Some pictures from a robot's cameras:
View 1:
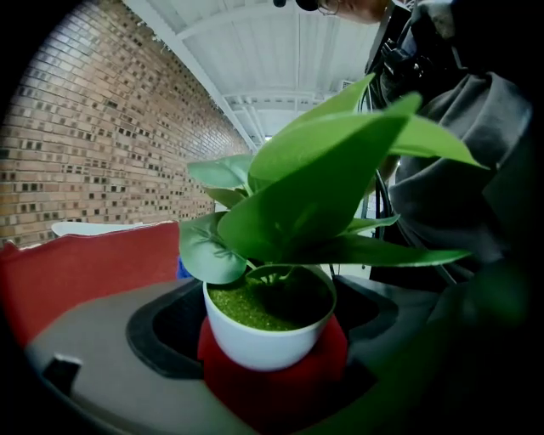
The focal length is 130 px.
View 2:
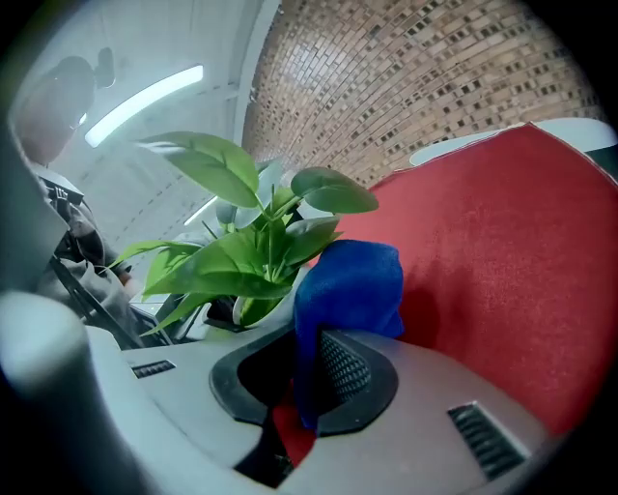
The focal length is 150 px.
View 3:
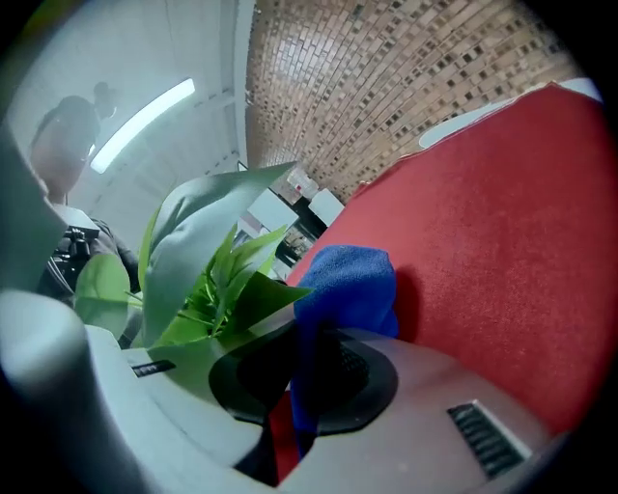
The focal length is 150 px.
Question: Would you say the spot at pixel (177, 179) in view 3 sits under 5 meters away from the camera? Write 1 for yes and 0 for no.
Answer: 1

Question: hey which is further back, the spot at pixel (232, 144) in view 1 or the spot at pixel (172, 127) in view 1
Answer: the spot at pixel (232, 144) in view 1

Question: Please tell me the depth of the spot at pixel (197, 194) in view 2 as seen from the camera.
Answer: 3.64 meters

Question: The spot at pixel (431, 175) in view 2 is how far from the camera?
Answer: 0.26 meters

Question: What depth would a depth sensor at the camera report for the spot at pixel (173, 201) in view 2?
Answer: 2.92 meters

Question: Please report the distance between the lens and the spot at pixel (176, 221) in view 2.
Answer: 3.70 meters

